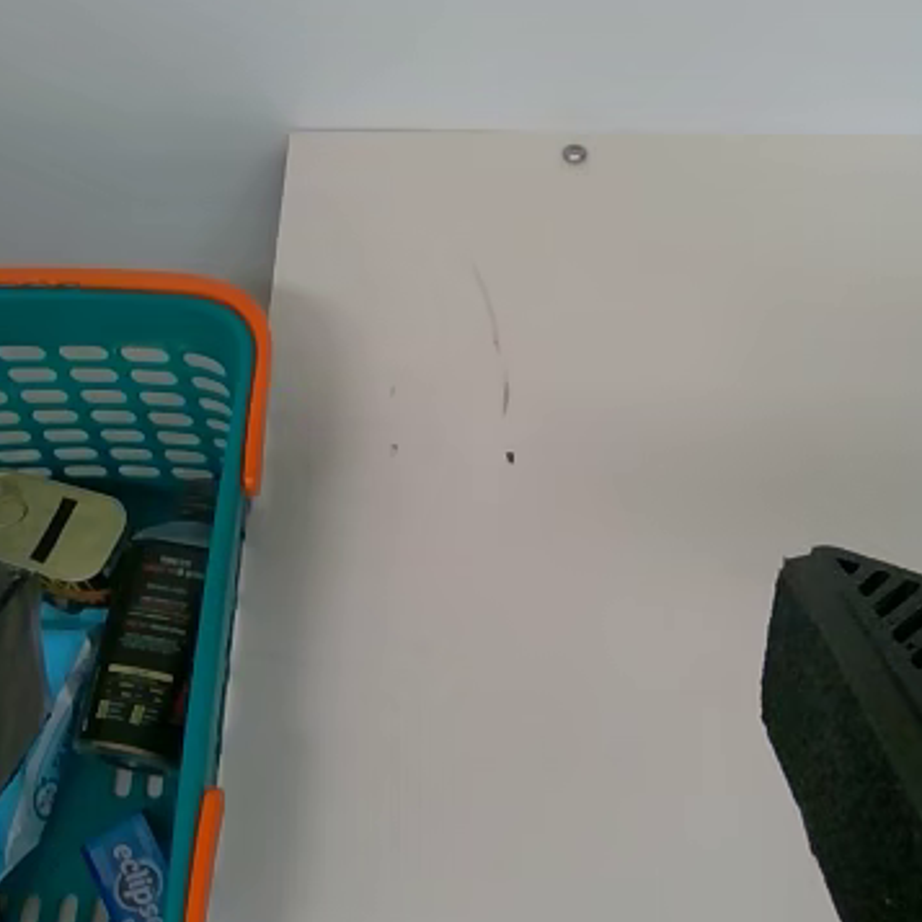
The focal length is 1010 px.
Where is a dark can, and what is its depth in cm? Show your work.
Position in the image: (138, 701)
Edge pixels: (126, 762), (161, 540)
Apparent size = sqrt((161 - 126)^2 + (762 - 540)^2) = 225 px
True size ≈ 11.9 cm
Depth = focal length * true size / apparent size = 1010 * 11.9 / 225 = 53.4 cm
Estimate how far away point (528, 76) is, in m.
0.567
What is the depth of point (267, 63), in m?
0.557
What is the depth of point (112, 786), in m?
0.560
